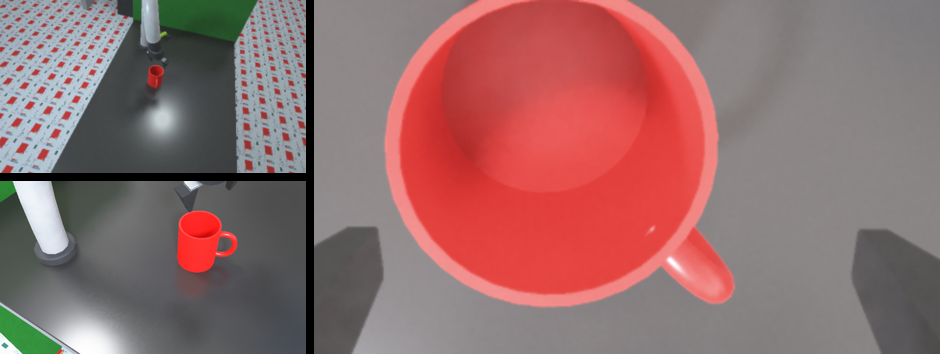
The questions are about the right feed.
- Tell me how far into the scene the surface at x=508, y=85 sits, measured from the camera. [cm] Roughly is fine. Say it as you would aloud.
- Twenty-seven centimetres
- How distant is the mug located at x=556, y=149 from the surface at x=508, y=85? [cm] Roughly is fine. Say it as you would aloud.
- Three centimetres
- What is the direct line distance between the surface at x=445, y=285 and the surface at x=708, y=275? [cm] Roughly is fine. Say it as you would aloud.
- Twelve centimetres
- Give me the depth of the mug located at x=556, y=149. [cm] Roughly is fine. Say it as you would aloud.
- Twenty-eight centimetres
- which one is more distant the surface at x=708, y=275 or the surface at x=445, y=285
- The surface at x=445, y=285
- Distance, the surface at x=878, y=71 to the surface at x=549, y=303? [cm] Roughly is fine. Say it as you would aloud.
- Seventeen centimetres
